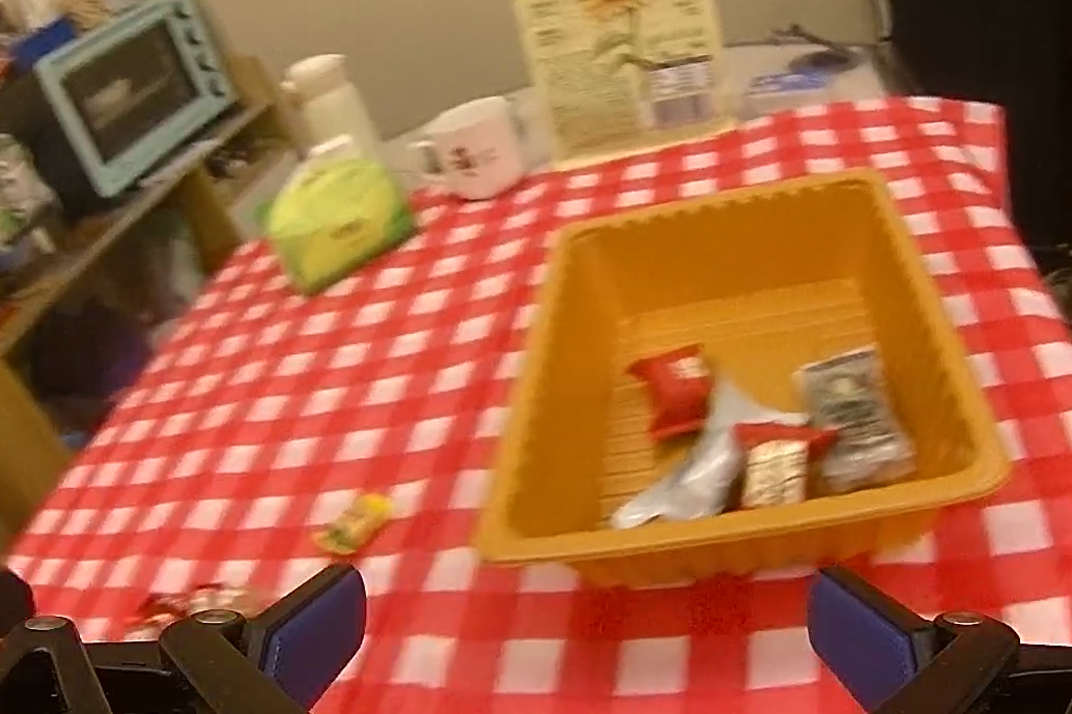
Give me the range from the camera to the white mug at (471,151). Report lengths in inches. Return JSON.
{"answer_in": 28.7}
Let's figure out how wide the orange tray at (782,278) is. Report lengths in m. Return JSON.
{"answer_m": 0.216}
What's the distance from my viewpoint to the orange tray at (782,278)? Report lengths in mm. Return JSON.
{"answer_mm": 496}
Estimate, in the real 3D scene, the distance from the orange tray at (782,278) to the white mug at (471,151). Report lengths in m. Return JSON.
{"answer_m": 0.370}
